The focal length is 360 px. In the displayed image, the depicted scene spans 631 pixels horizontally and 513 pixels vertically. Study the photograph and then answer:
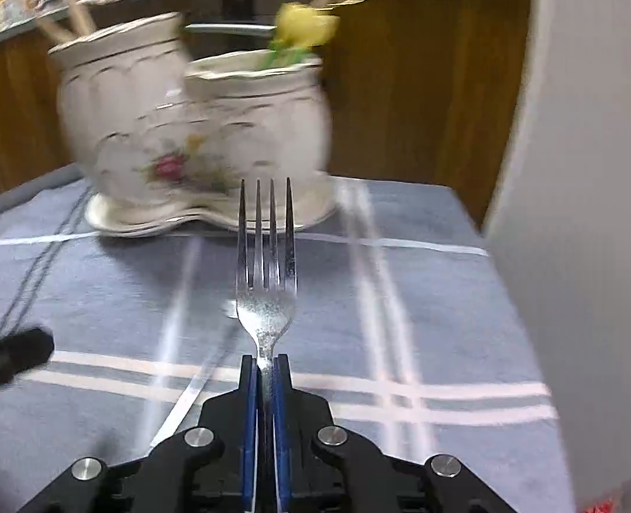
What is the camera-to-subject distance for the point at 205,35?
2.872 ft

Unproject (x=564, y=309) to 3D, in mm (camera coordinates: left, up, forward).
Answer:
(-207, -38, 242)

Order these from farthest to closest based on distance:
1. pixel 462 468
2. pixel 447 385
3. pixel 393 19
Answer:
pixel 393 19
pixel 447 385
pixel 462 468

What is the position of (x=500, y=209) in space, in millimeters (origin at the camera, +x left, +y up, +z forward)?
(-168, 44, 294)

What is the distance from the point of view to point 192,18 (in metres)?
0.898

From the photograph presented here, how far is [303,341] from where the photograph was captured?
18.7cm

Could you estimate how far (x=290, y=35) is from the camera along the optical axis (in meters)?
0.201

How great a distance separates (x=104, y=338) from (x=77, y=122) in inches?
5.10

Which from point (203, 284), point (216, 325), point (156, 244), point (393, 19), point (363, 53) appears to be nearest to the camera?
point (216, 325)

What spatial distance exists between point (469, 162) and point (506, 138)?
0.216 feet

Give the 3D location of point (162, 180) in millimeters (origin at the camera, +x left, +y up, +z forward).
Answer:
(93, 49, 206)

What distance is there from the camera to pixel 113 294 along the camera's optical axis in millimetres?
203

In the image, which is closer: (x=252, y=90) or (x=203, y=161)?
(x=252, y=90)

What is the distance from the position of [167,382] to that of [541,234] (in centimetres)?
29.0

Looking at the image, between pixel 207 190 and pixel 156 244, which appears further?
pixel 156 244

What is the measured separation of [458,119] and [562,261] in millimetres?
239

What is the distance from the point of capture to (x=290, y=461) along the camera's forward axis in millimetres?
70

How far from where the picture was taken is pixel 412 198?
11.93 inches

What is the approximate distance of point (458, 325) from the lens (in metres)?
0.200

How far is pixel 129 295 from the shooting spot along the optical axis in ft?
0.667

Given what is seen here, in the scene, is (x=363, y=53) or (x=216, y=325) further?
(x=363, y=53)

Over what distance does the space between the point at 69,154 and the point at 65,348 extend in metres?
1.501

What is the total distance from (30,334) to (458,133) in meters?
0.463
